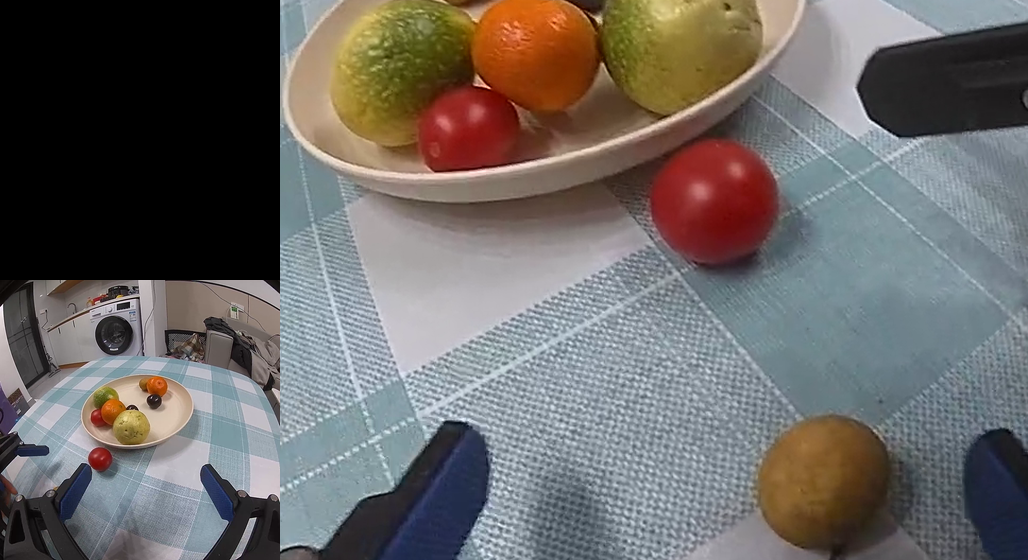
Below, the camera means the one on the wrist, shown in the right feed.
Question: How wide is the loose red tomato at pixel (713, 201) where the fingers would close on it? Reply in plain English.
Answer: 0.032 meters or so.

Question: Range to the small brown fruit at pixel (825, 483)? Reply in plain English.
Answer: 0.111 meters, roughly.

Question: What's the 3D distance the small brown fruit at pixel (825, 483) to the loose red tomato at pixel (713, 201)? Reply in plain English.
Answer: About 0.071 meters.

